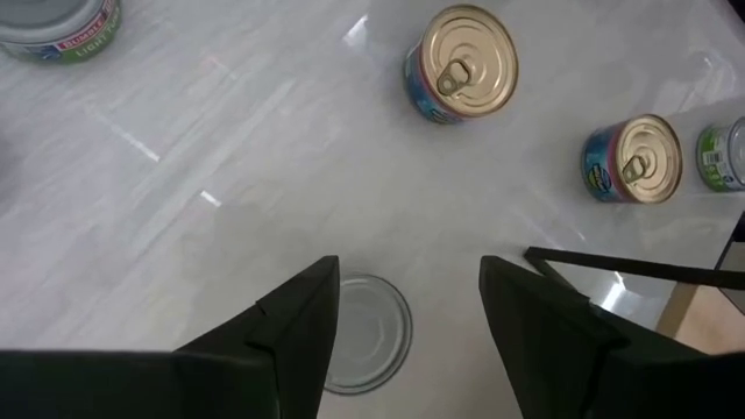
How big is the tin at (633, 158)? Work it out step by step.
Actual span ≈ 9.2 cm
Opposite edges: (582, 158), (681, 158)
Span in the image = 681 - 582 = 99 px
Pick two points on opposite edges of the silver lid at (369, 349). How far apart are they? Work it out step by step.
Actual span ≈ 8.0 cm
Opposite edges: (363, 391), (381, 279)
Span in the image = √((381 - 363)² + (391 - 279)²) = 113 px
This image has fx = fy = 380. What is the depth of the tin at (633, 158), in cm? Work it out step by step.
Distance from the camera = focal length · actual span / span in the image = 380 · 9.2 / 99 = 35.3 cm
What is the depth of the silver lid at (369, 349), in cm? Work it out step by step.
Distance from the camera = focal length · actual span / span in the image = 380 · 8.0 / 113 = 26.9 cm
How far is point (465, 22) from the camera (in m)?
0.288
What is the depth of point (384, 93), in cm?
31.3
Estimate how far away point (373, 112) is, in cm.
30.9
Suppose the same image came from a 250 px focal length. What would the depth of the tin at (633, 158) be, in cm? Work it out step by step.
Distance from the camera = focal length · actual span / span in the image = 250 · 9.2 / 99 = 23.2 cm
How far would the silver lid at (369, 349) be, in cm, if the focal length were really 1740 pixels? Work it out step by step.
Distance from the camera = focal length · actual span / span in the image = 1740 · 8.0 / 113 = 123.2 cm
